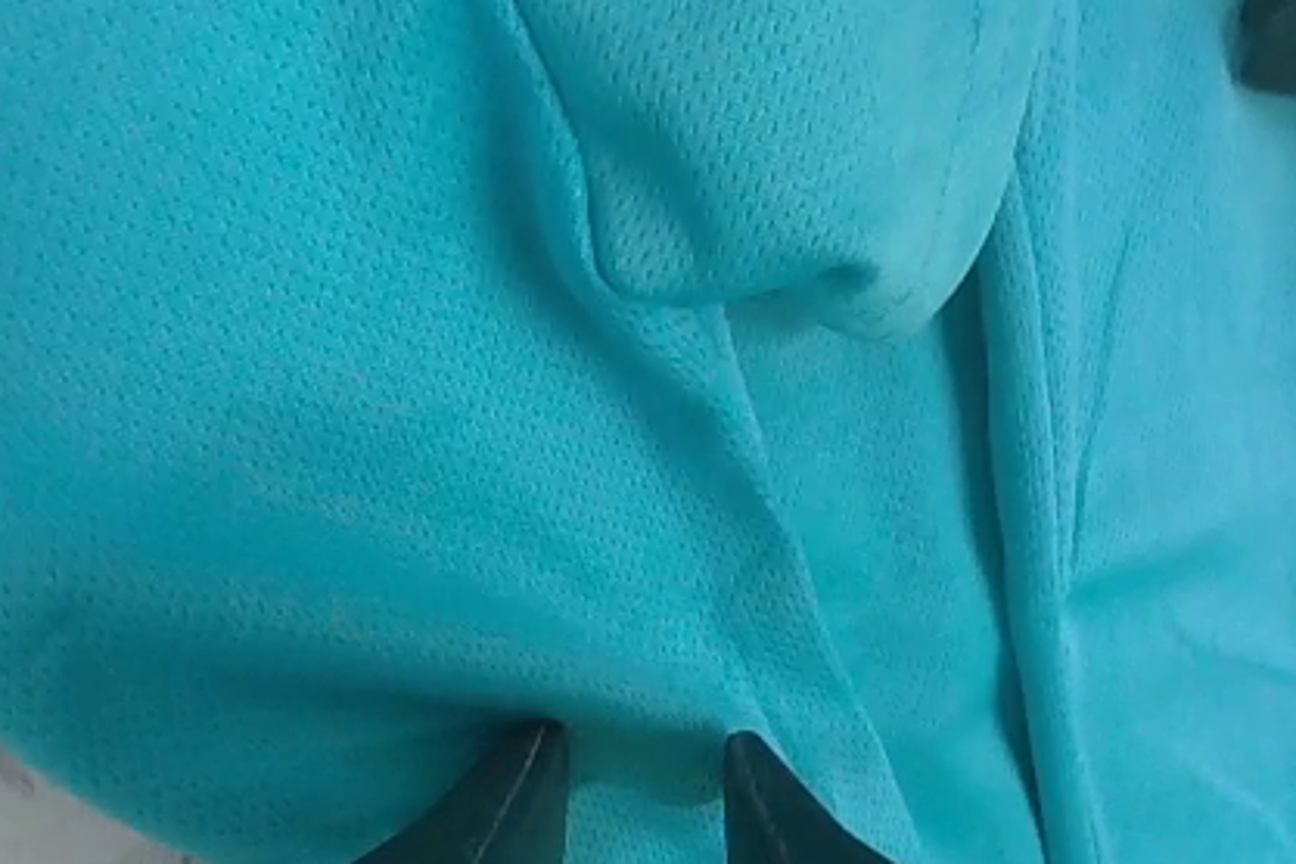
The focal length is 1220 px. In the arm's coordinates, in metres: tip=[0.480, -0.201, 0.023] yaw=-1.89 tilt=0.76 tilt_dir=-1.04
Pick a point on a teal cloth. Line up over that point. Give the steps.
Teal cloth: pixel (312, 315)
Going straight down, the gripper lands at: (632, 752)
Offset right in the image ≈ -0.035 m
Offset up in the image ≈ 0.054 m
Image right, in the arm's axes = (cos(yaw), sin(yaw)) = (cos(-1.89), sin(-1.89)) = (-0.314, -0.949)
Image up, in the arm's axes = (-sin(yaw), cos(yaw)) = (0.949, -0.314)
Move = offset right * image right + offset up * image up = -0.035 * (-0.314, -0.949) + 0.054 * (0.949, -0.314) = (0.062, 0.016) m
New position = tip + move = (0.480, -0.201) + (0.062, 0.016) = (0.542, -0.185) m
Distance to move = sqrt(0.062^2 + 0.016^2) = 0.064 m
Lined up to begin with (within 0.02 m)? 0.064 >= 0.02, so no
